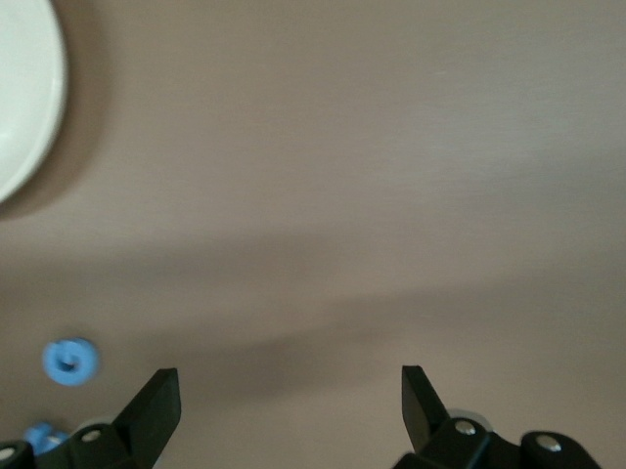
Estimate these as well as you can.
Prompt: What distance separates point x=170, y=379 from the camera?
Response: 14.0 cm

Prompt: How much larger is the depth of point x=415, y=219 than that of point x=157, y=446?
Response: 11.6 cm

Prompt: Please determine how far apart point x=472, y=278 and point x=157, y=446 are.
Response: 20.0 cm

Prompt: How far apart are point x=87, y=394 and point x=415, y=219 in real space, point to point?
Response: 25.8 cm

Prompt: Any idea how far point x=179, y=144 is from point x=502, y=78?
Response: 21.0 cm

